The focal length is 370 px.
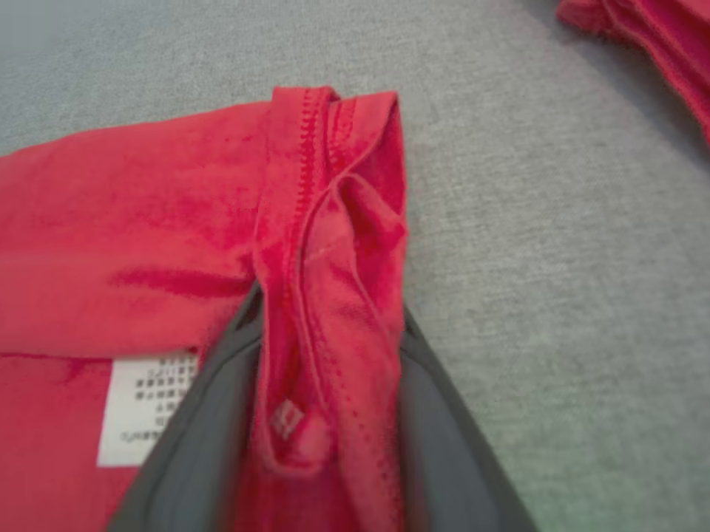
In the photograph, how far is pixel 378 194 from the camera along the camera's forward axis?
102mm

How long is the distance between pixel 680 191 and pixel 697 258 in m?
0.021

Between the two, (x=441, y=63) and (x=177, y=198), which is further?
(x=441, y=63)

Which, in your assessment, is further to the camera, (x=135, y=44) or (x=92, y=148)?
(x=135, y=44)

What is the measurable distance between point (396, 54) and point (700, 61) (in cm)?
9.2

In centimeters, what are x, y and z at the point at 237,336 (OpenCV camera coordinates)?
(-2.7, 1.6, 8.2)

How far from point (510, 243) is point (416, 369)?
44 mm

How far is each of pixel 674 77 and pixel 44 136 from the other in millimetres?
227

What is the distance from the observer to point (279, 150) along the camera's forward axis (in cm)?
10.7

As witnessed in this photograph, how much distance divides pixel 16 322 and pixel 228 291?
0.199ft

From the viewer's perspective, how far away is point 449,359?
0.087 meters

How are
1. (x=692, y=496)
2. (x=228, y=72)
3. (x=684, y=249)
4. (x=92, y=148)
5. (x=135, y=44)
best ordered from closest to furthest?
(x=692, y=496)
(x=684, y=249)
(x=92, y=148)
(x=228, y=72)
(x=135, y=44)

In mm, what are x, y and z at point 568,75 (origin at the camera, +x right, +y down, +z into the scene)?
(72, -64, 125)

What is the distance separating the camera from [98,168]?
11.2 centimetres

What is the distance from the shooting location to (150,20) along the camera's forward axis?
18.8 centimetres

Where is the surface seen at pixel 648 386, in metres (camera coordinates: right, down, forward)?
(0.064, 0.026, 0.081)

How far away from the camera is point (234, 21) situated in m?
0.172

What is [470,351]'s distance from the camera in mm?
87

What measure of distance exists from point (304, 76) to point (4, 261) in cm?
12.0

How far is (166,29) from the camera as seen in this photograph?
17.8 centimetres

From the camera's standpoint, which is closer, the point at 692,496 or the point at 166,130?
the point at 692,496

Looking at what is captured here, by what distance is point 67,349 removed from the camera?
0.088m

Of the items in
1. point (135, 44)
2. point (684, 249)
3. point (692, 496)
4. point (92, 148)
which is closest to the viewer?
point (692, 496)
